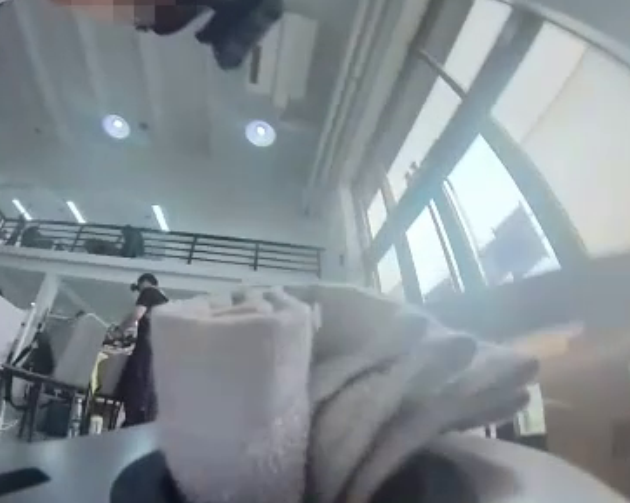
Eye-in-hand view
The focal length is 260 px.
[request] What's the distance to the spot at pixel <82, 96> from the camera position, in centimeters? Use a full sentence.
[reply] From the viewpoint of this photo, the spot at pixel <82, 96> is 403.5 centimeters away.
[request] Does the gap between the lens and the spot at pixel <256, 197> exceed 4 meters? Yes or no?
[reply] yes
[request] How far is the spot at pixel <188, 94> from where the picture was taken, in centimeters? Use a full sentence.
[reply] The z-distance from the camera to the spot at pixel <188, 94> is 454.3 centimeters.
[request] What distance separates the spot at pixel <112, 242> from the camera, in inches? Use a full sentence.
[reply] The spot at pixel <112, 242> lies at roughly 178.2 inches from the camera.
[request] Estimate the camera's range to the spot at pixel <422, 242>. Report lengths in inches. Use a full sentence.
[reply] From the lens, the spot at pixel <422, 242> is about 110.4 inches away.
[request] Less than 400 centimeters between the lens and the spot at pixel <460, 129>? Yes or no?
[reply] yes
